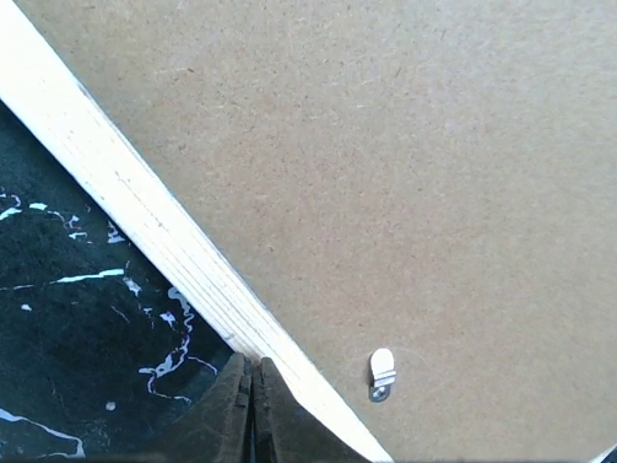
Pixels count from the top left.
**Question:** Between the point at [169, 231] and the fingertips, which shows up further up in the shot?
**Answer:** the point at [169, 231]

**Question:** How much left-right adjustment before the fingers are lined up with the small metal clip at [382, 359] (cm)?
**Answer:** right by 4.4 cm

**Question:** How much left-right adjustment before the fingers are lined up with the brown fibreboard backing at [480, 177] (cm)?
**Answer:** right by 7.2 cm

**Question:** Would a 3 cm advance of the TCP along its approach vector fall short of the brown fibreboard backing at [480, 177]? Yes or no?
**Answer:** yes

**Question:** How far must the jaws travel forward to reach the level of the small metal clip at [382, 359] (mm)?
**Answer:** ~18 mm

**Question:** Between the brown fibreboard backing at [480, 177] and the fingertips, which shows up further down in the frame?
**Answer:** the fingertips

